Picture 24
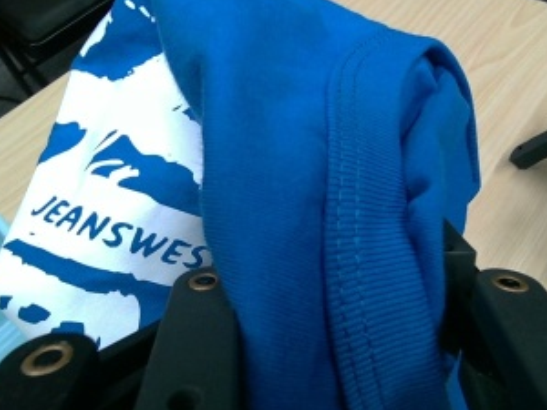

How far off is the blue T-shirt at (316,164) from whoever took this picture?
Roughly 2.8 inches.
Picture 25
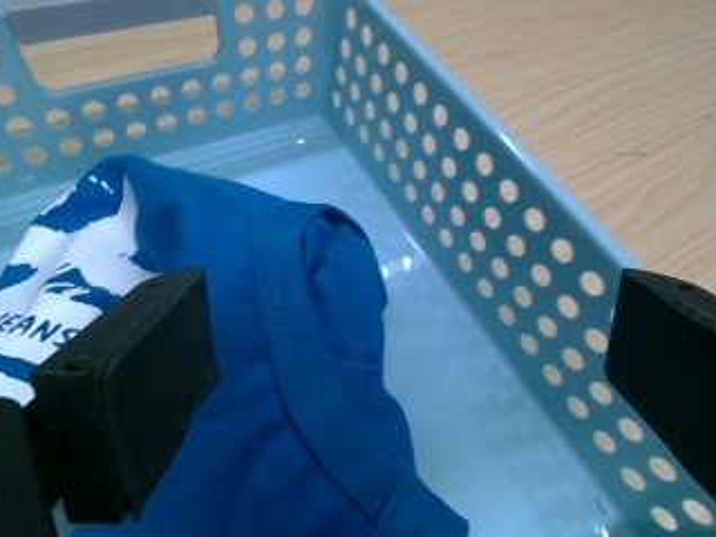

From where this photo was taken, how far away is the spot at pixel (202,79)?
Roughly 9.4 inches.
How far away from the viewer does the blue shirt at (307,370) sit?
About 5.1 inches.
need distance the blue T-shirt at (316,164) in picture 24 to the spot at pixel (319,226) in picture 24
Roughly 0.4 inches in a straight line.
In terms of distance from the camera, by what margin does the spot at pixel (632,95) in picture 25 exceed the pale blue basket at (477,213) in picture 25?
Just about 6.1 inches.
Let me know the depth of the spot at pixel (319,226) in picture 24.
The camera is 2.7 inches from the spot at pixel (319,226) in picture 24.
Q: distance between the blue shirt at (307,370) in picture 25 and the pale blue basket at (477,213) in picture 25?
Roughly 4.3 inches in a straight line.
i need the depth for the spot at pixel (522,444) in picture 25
It's 7.8 inches away.
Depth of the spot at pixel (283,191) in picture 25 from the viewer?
The spot at pixel (283,191) in picture 25 sits about 10.1 inches away.
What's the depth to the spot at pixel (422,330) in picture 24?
Around 2.5 inches.
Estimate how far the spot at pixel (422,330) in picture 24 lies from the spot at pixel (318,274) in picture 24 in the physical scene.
Around 0.8 inches, point to point.
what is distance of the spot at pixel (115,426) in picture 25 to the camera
Around 2.5 inches.
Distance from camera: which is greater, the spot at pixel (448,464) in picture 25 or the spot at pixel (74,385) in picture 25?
That's the spot at pixel (448,464) in picture 25.
